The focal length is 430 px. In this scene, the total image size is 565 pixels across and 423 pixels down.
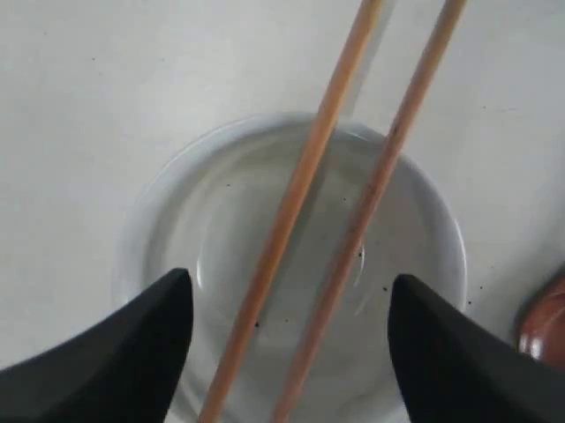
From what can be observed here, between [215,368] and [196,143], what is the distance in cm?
9.6

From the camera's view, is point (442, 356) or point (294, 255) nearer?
point (442, 356)

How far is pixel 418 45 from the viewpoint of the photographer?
0.202 meters

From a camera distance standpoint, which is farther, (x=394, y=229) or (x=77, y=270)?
(x=77, y=270)

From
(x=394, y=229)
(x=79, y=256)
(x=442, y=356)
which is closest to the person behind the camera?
(x=442, y=356)

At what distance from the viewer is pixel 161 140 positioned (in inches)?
8.03

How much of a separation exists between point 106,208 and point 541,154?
0.683 feet

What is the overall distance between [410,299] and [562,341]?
145mm

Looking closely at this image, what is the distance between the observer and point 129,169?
0.673ft

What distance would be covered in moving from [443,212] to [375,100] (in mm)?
70

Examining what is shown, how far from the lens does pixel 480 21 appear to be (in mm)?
202

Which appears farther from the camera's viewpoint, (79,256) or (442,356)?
(79,256)

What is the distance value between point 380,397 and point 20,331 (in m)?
0.171

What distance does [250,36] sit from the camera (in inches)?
7.87

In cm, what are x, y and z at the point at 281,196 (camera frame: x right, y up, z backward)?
(0.0, -0.1, -20.1)

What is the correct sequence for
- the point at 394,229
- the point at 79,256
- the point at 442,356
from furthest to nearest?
the point at 79,256
the point at 394,229
the point at 442,356

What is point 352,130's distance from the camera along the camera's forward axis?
0.153 metres

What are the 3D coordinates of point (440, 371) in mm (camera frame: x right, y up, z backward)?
(32, -35, -87)

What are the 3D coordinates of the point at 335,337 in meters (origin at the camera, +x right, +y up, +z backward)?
(0.025, -0.066, -0.201)

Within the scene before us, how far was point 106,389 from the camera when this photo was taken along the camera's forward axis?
66 millimetres

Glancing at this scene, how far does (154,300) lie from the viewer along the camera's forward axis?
95mm

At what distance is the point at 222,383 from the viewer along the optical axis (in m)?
0.179

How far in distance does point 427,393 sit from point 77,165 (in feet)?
0.581
